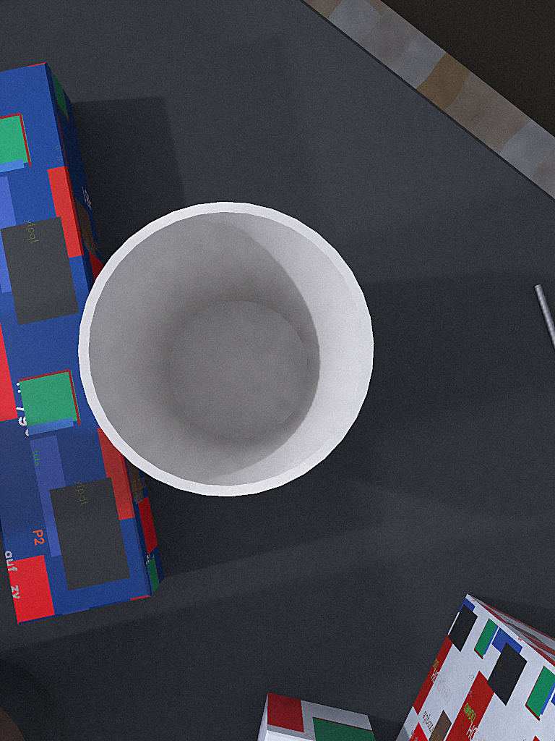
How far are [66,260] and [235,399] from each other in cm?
8.3

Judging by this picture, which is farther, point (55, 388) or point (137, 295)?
point (55, 388)

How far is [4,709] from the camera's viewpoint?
11.65 inches

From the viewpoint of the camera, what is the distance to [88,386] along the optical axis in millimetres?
250

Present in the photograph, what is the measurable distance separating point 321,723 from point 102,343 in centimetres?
15.9

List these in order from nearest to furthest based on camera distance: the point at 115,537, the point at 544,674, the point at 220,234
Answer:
the point at 544,674 < the point at 220,234 < the point at 115,537

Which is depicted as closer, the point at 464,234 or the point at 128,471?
the point at 128,471

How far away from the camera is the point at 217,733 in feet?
1.093

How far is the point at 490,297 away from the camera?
1.134 ft

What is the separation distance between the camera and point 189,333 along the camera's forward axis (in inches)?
13.39

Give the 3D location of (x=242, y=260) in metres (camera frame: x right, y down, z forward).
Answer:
(-0.012, -0.037, 0.295)

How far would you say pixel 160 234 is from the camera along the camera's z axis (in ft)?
0.844

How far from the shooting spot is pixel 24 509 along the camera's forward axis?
300mm

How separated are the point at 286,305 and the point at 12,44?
6.20 inches

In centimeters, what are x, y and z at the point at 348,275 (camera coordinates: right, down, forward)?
(2.1, -2.8, 25.3)

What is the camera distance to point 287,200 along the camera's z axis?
0.348 metres

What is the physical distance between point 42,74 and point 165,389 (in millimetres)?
122
